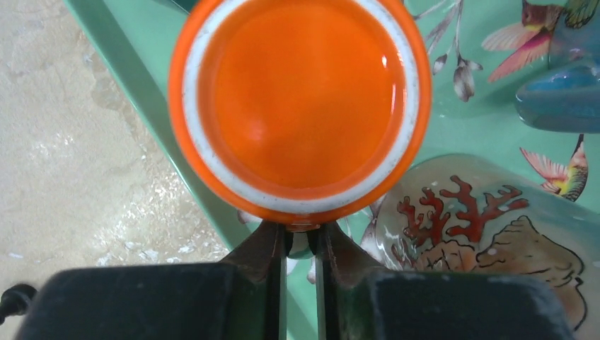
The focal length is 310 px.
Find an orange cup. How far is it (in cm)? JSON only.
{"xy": [301, 78], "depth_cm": 10.5}
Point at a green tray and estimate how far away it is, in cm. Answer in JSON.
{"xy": [131, 27], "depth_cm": 16.7}
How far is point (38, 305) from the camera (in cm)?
3.2
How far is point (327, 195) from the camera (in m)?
0.105
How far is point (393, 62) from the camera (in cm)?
10.1
